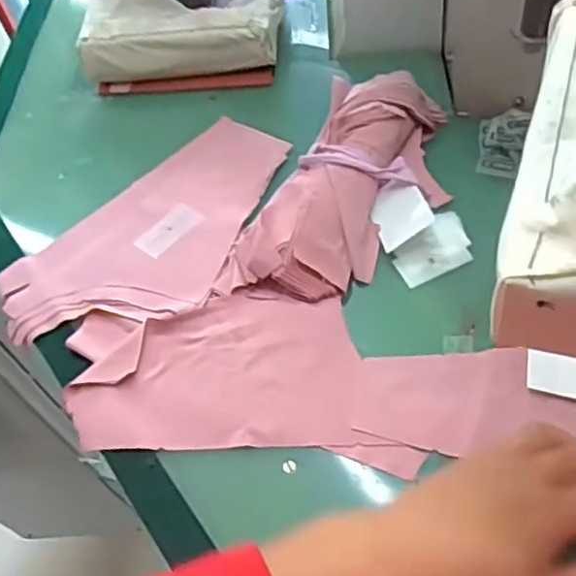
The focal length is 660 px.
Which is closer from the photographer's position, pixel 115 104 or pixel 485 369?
pixel 485 369

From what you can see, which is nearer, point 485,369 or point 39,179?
point 485,369

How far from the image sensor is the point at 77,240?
509mm

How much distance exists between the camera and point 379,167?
0.48 metres

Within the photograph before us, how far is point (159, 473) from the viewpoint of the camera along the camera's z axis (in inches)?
15.18

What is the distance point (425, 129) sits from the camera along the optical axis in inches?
20.36

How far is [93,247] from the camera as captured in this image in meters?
0.50

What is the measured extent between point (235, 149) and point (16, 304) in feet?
0.66

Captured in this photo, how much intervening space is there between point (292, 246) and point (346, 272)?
0.132 ft

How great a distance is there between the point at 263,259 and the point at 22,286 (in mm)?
175

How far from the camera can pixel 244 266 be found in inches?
17.74

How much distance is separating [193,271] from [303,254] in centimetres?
8.5

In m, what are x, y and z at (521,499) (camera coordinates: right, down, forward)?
(0.103, 0.094, 0.282)

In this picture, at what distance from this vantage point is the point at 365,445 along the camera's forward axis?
0.38 meters

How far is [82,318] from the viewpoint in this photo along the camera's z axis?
0.46m

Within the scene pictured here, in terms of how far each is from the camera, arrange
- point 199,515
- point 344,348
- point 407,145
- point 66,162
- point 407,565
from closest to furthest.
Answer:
point 407,565, point 199,515, point 344,348, point 407,145, point 66,162

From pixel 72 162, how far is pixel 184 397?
10.28 inches

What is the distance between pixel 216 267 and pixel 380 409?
159mm

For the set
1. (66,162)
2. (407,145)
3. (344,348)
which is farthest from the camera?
(66,162)

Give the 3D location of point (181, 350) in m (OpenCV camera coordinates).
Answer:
(-0.068, 0.041, 0.431)

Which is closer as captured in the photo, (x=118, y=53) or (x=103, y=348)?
(x=103, y=348)

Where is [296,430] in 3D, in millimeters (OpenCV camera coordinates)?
(5, 84, 389)

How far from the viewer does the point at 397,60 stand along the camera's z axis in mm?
599
